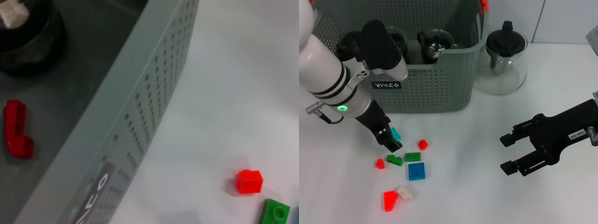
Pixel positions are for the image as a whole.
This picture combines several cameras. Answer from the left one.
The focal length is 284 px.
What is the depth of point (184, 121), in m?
0.242
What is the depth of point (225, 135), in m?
0.237
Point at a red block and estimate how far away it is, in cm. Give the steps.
Location: (16, 128)
Edge pixels: (10, 99), (23, 158)
Apparent size = √((23 − 10)² + (158 − 99)²) = 60 px
Real size ≈ 4.9 cm
Depth = focal length × real size / apparent size = 284 × 4.9 / 60 = 23.2 cm
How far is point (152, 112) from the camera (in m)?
0.170
